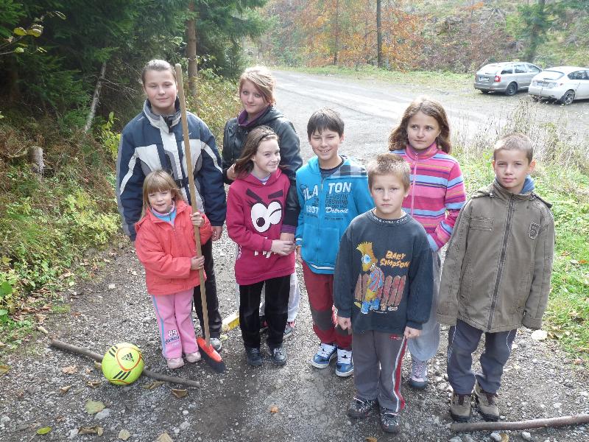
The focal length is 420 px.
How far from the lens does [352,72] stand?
2864 centimetres

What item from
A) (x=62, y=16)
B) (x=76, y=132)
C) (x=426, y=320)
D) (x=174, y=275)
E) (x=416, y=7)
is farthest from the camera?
(x=416, y=7)

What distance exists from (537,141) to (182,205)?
7.53 metres

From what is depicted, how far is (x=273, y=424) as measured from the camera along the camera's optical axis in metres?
3.05

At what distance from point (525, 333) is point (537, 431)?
1.27 metres

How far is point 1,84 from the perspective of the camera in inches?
232

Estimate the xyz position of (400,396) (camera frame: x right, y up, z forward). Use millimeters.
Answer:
(762, -1258, 3014)

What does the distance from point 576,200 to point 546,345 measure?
3.66m

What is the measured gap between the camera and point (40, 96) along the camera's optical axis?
584 cm

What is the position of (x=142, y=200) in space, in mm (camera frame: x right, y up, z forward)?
(-1219, 162, 3373)

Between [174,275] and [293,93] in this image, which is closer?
[174,275]

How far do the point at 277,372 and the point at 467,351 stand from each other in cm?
154

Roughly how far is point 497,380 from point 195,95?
950 centimetres

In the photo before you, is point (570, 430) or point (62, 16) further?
point (62, 16)

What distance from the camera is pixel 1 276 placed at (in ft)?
14.0

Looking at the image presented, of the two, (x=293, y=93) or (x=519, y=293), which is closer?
(x=519, y=293)

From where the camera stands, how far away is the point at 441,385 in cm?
338

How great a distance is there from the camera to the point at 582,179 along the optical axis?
7.35 metres

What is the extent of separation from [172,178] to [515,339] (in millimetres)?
3439

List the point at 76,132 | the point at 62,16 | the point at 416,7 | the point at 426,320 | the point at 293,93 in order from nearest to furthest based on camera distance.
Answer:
the point at 426,320, the point at 62,16, the point at 76,132, the point at 293,93, the point at 416,7

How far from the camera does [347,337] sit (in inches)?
134

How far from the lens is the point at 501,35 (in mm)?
30656

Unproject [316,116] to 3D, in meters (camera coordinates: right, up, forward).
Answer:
(0.15, 0.73, 2.95)
